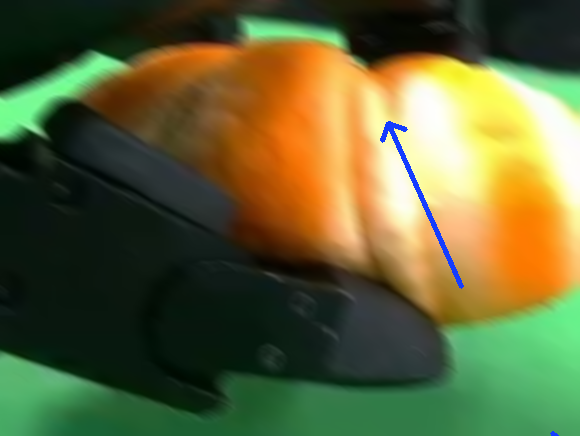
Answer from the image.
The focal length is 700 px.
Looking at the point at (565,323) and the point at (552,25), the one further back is the point at (552,25).
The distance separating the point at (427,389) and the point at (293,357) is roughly 4 inches.
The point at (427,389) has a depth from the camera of 8 inches.
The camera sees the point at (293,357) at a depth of 4 inches.
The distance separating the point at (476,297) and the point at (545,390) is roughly 4 inches.
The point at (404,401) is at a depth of 7 inches.
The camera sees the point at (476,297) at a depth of 5 inches.
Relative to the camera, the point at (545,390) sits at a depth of 7 inches.
